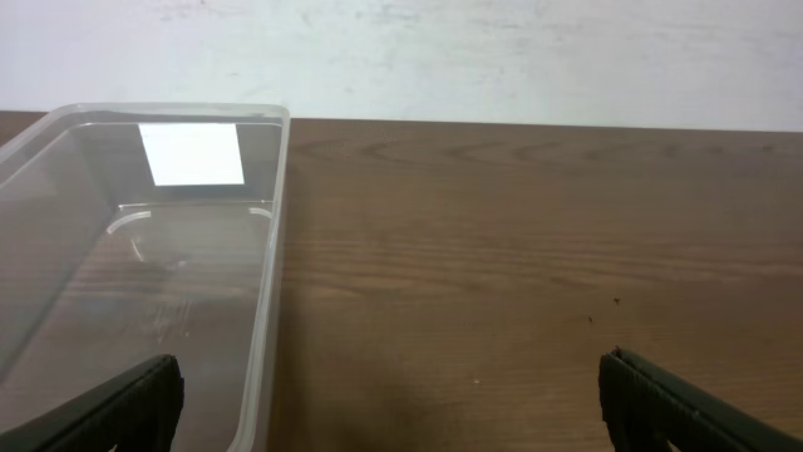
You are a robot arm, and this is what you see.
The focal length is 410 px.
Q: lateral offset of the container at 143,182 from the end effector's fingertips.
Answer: Left 0.245 meters
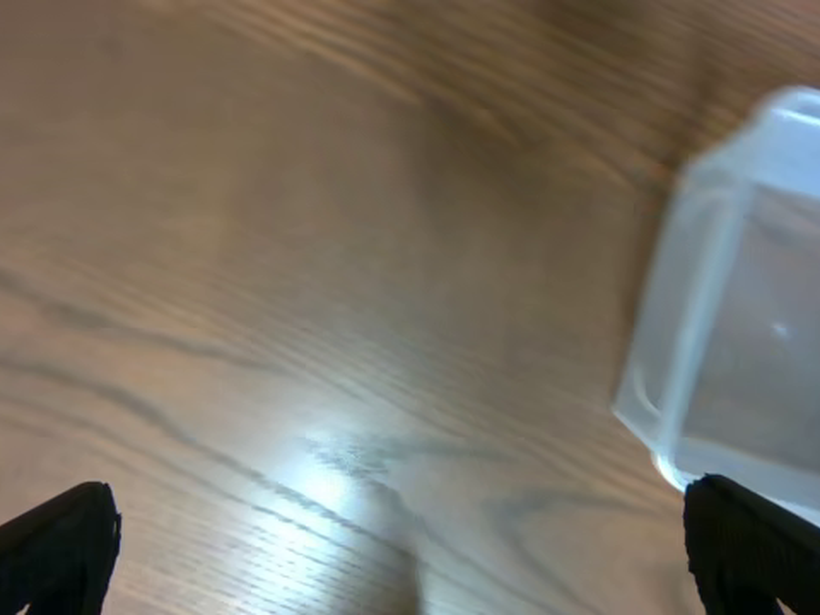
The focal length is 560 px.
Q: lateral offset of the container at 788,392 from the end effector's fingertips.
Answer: Right 0.227 meters
